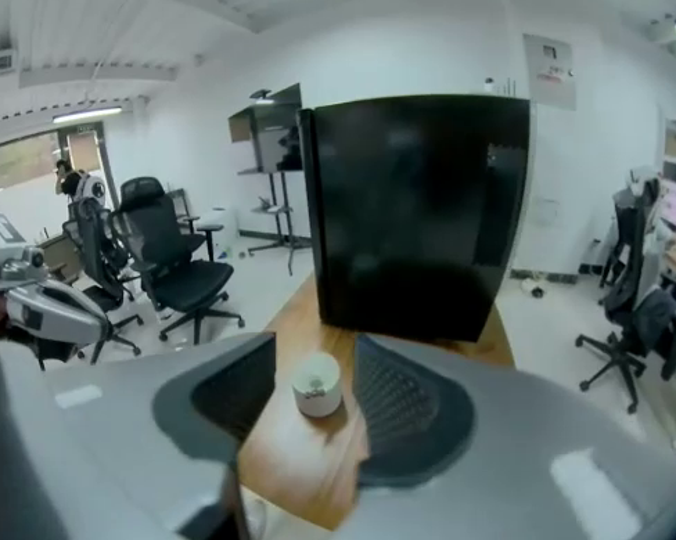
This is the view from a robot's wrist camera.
Of the two, the cup near (317, 387) and the point at (355, 272), the one nearest the camera is the cup near (317, 387).
The camera depth at the point at (423, 238) is 13.5 inches.
Of the point at (269, 211) and the point at (298, 292), the one farther from the camera is the point at (269, 211).
In this image, the depth of the point at (229, 105) is roughly 76.8 inches.
The camera depth at the point at (256, 310) is 64.0 inches.
From the viewpoint of this photo, the point at (468, 76) is 45.1 inches away.
